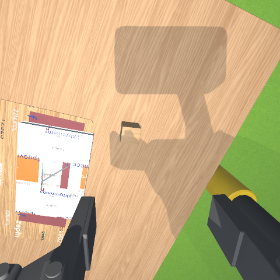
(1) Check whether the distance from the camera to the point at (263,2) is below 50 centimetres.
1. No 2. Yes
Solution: 1
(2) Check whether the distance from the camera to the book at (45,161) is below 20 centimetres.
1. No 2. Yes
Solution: 1
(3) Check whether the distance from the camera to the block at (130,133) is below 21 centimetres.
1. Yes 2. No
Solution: 2
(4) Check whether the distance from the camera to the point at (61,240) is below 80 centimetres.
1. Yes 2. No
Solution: 1
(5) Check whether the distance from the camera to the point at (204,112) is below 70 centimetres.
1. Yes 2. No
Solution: 1
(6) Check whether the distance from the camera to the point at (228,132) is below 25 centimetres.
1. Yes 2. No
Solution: 2
